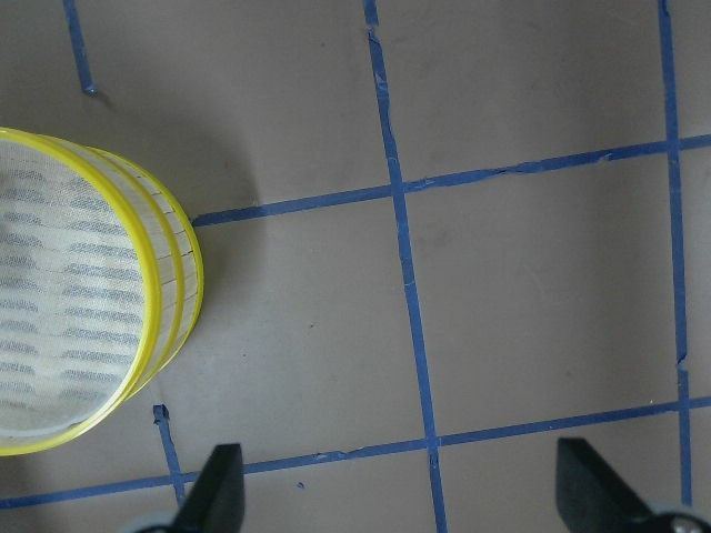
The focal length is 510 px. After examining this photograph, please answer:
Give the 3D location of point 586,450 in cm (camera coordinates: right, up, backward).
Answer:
(5.9, -4.9, -13.5)

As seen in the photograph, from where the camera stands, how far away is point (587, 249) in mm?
452

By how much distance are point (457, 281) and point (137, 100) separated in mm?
315

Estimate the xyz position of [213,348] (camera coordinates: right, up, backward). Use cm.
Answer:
(-13.6, -7.8, -47.0)

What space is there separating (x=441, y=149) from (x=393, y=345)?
180 millimetres

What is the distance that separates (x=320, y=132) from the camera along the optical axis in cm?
43.7

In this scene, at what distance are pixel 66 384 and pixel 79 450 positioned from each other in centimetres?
14.4

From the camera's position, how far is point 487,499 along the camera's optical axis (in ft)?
1.628

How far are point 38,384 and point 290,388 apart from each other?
0.660 feet

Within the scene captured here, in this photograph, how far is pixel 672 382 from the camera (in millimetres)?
475

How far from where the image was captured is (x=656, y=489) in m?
0.494

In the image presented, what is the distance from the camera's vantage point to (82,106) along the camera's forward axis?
0.433 metres

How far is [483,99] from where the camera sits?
43.0 centimetres

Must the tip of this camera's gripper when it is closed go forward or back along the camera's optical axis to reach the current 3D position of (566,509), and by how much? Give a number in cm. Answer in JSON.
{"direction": "back", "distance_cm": 2.1}

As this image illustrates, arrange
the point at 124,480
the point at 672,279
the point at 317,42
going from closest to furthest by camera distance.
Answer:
1. the point at 317,42
2. the point at 672,279
3. the point at 124,480

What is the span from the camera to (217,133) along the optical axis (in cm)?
43.7

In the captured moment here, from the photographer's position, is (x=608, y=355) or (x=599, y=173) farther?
(x=608, y=355)

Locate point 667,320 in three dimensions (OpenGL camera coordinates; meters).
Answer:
(0.277, -0.052, -0.465)

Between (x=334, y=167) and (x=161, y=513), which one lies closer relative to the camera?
(x=334, y=167)

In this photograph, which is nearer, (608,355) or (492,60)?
(492,60)

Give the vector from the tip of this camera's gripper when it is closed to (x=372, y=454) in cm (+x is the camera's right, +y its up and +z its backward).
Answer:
(-0.1, -12.2, -32.9)

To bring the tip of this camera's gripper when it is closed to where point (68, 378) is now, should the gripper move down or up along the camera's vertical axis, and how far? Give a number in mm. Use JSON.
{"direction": "down", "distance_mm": 26}

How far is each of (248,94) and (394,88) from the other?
0.404ft

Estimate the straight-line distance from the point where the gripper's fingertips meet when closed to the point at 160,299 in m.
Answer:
0.246

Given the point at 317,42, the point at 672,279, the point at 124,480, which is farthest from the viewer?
the point at 124,480

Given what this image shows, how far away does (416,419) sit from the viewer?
48.2 centimetres

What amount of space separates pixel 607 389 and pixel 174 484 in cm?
42.0
